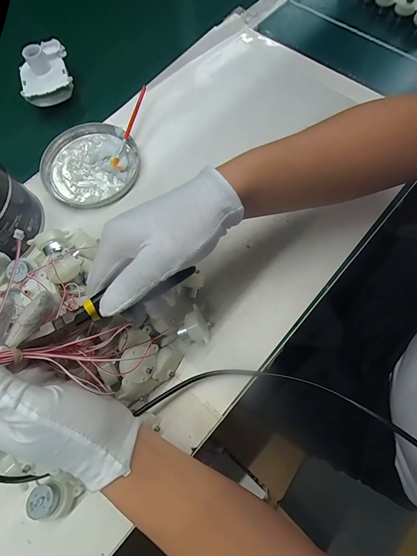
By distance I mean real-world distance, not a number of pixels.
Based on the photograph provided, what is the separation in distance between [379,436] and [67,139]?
614 millimetres

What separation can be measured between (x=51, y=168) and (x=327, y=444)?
57.2 centimetres

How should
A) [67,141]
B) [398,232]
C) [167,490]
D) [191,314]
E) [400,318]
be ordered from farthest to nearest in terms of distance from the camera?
[398,232] > [400,318] > [67,141] > [191,314] > [167,490]

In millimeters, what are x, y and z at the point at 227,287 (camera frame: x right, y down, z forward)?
(22, 11, 324)

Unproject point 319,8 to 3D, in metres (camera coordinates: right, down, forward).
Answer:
(0.174, -0.423, 0.442)

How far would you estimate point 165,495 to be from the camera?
0.204 meters

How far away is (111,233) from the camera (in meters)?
0.203

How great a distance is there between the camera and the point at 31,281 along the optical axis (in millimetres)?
272

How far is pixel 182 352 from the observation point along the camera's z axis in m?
0.303

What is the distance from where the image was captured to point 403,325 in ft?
1.479

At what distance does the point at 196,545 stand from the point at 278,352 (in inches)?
6.78

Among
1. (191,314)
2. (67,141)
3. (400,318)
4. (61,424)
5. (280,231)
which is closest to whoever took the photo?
(61,424)

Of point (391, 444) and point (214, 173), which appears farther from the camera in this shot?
point (391, 444)

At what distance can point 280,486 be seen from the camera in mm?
725

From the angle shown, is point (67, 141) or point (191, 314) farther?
point (67, 141)

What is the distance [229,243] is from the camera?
337mm

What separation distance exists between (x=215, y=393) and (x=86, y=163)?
338 mm

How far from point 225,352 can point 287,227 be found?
0.164 meters

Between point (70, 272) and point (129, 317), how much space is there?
0.092 metres

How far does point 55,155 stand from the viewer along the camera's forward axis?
1.264 ft

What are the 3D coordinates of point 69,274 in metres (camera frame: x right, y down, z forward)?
(-0.144, -0.004, 0.293)

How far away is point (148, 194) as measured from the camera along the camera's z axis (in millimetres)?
377

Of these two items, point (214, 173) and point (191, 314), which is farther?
point (191, 314)
